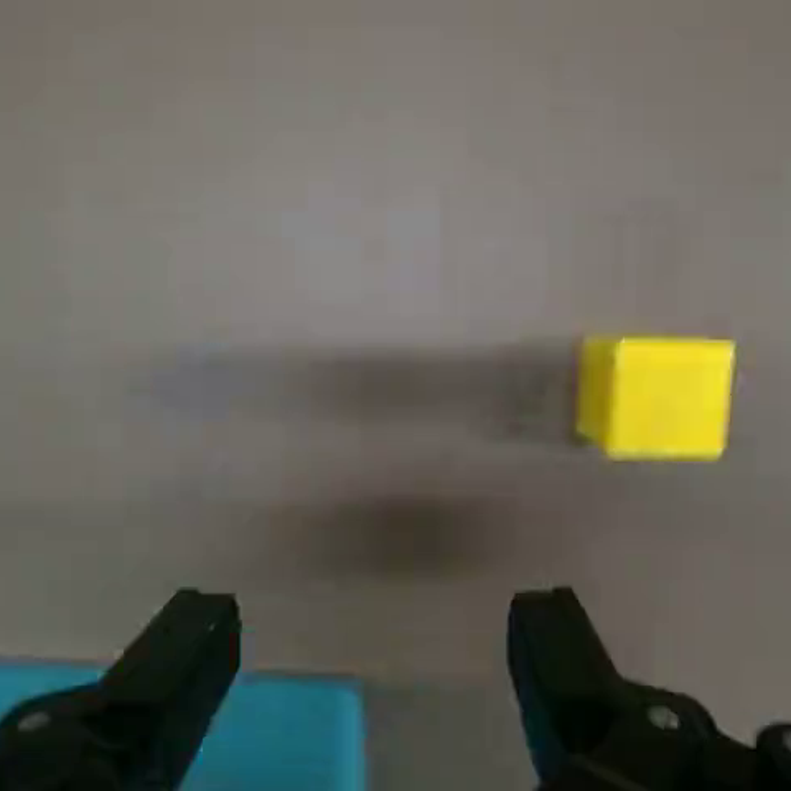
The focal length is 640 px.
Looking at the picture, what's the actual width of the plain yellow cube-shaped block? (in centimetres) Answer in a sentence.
The estimated width of the plain yellow cube-shaped block is 6.5 centimeters.

